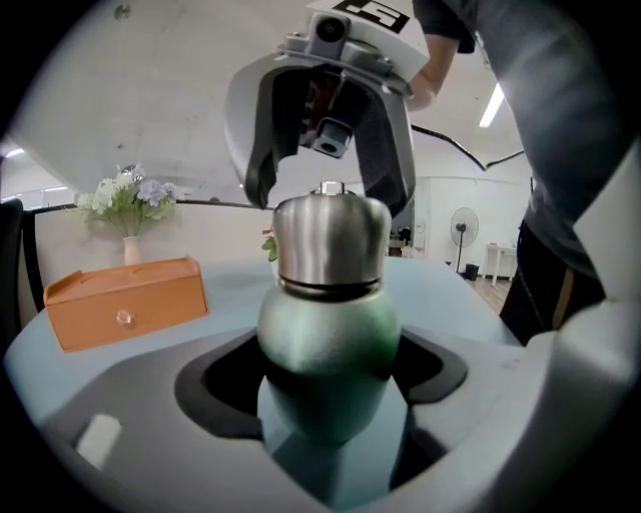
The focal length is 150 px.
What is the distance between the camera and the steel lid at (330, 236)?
0.062 meters.
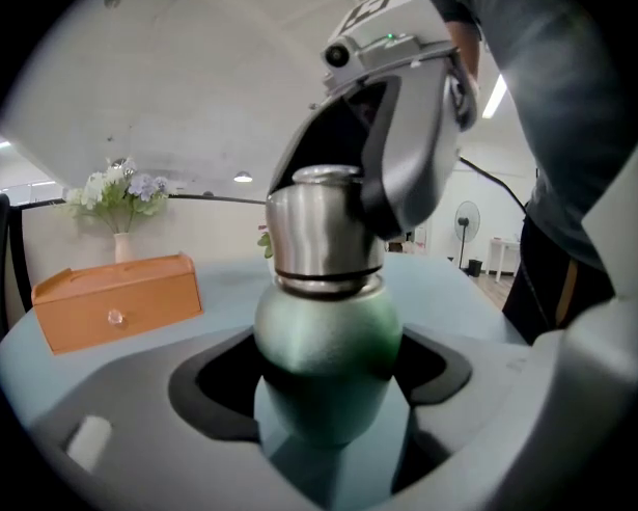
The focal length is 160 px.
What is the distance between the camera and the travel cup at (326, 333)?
0.063 meters.
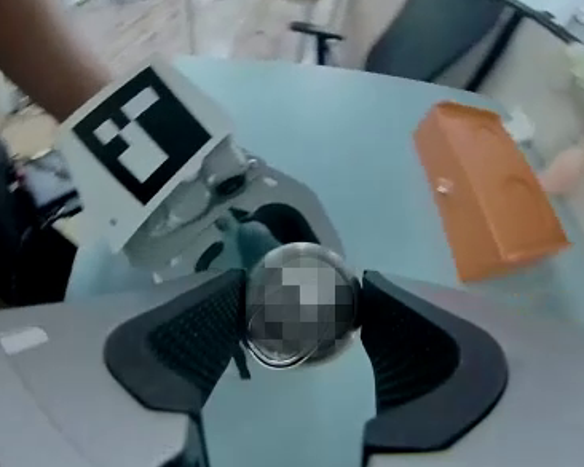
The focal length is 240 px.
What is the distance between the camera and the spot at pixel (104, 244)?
0.219 meters.
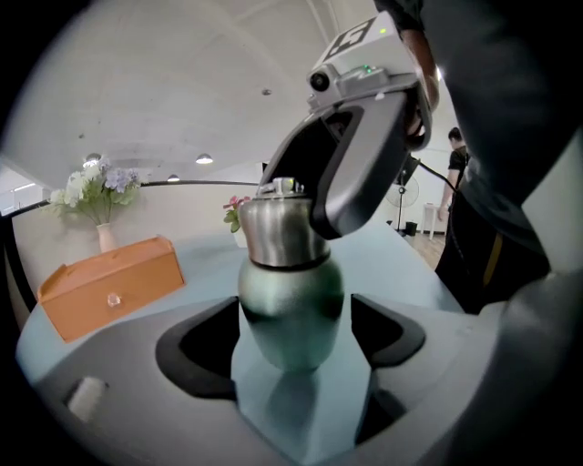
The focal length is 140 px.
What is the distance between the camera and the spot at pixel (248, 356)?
0.098 meters.
